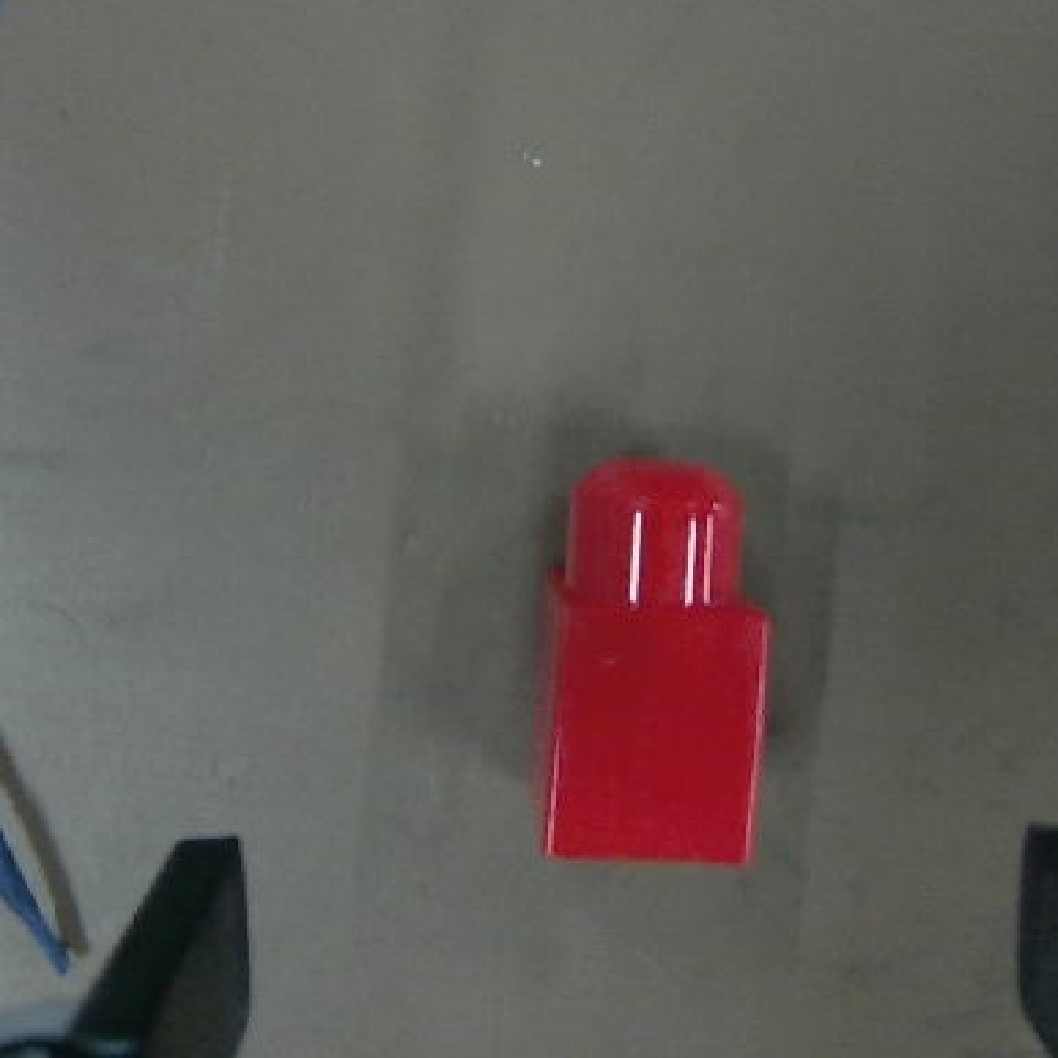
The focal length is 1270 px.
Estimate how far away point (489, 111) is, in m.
0.196
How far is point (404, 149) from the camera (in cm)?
19.6
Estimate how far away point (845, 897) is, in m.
0.209
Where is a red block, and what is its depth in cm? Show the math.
Position in the image: (656, 642)
Edges: (652, 859), (663, 465)
Size in pixels = √((663 − 652)² + (859 − 465)²) = 394 px
Real size ≈ 5.4 cm
Distance from the camera = focal length × real size ÷ size in pixels = 1270 × 5.4 ÷ 394 = 17.4 cm
